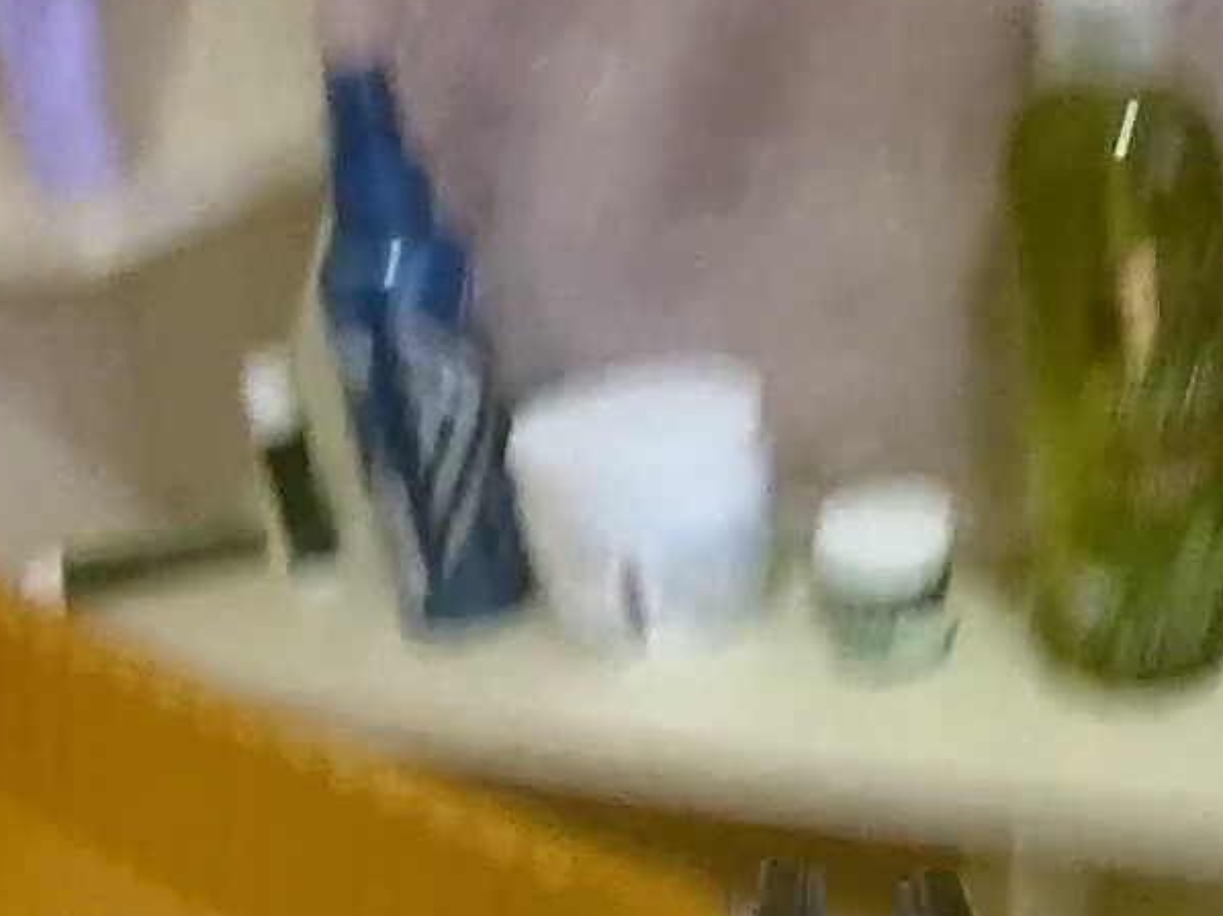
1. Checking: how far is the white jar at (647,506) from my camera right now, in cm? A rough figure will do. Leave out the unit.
36
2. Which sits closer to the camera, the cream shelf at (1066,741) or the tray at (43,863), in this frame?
cream shelf
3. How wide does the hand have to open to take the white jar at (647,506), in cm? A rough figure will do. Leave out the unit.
6
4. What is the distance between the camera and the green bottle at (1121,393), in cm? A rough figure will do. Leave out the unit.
31
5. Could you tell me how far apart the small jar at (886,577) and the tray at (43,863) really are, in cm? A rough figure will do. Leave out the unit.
27
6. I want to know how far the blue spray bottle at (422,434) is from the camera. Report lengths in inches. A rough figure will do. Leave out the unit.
15
